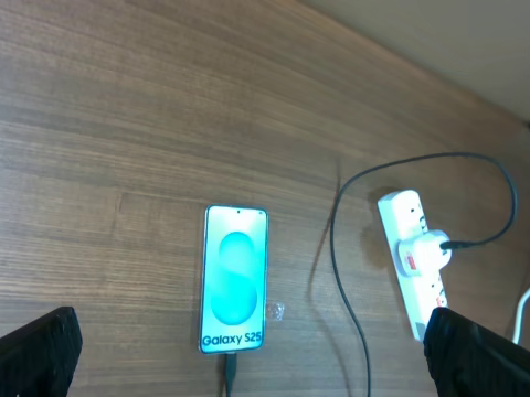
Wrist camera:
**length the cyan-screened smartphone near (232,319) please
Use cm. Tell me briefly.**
Taking its longest dimension, the cyan-screened smartphone near (232,319) measures about 14.5 cm.

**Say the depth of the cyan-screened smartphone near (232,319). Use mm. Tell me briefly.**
The cyan-screened smartphone near (232,319) lies at roughly 360 mm from the camera.

